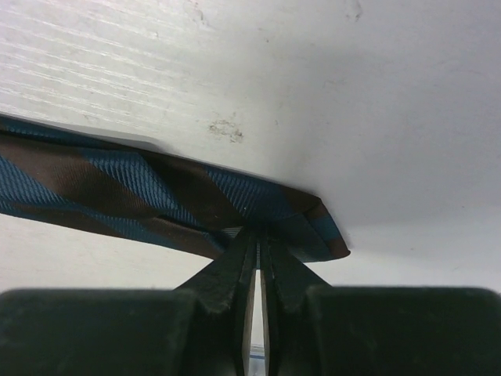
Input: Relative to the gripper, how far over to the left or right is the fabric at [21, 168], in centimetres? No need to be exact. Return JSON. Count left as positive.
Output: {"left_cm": 8}
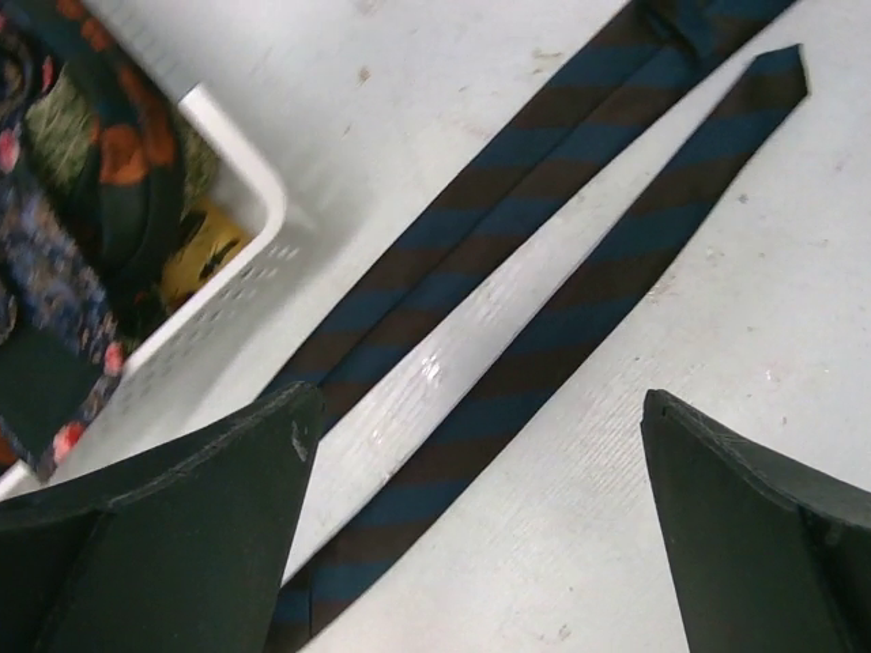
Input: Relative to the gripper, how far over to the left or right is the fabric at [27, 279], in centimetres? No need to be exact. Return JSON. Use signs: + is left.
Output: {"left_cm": 18}
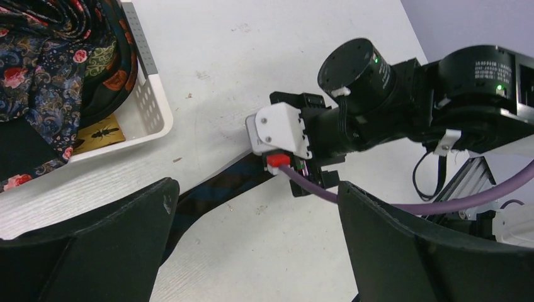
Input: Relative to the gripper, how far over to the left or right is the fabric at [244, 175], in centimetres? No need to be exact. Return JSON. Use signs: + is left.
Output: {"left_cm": 3}
